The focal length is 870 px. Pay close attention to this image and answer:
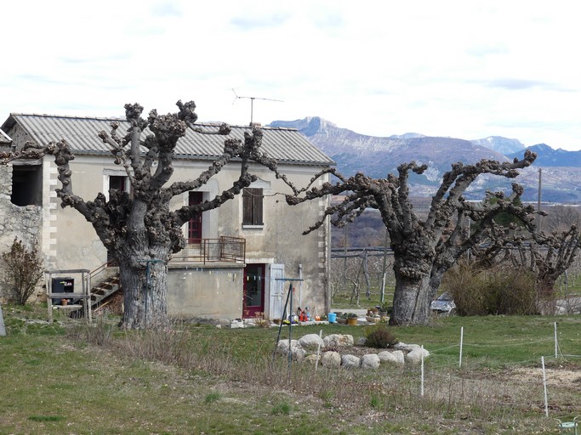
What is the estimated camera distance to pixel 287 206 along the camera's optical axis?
35.5 m

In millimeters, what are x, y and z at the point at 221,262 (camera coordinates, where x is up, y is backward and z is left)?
(-1707, -33125, 2633)

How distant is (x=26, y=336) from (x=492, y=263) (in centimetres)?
2185

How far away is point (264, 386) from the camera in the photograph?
48.0 feet

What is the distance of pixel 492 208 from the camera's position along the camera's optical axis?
88.7 ft

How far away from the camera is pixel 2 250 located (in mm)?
29172

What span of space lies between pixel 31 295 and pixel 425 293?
43.7ft

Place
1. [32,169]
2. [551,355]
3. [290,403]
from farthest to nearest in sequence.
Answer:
[32,169] > [551,355] > [290,403]

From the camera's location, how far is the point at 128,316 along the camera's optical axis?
71.2 ft

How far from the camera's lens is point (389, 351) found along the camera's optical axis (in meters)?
19.8

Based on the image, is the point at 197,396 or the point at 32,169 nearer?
the point at 197,396

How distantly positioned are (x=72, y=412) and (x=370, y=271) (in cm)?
4823

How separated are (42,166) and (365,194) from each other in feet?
39.3

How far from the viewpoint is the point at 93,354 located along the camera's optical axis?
17484mm

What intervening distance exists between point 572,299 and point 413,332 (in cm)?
2061

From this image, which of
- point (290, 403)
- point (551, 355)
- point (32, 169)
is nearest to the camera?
point (290, 403)

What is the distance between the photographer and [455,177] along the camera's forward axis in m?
26.6

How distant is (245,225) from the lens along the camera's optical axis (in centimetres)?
3447

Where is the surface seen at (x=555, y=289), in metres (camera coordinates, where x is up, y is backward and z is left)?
(-3.35, -40.38, -12.36)

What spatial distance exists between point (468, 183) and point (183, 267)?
1121 centimetres

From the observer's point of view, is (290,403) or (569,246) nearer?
(290,403)

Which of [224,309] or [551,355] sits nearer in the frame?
[551,355]

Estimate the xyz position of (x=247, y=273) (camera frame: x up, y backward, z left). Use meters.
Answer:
(-2.28, -34.97, 1.75)
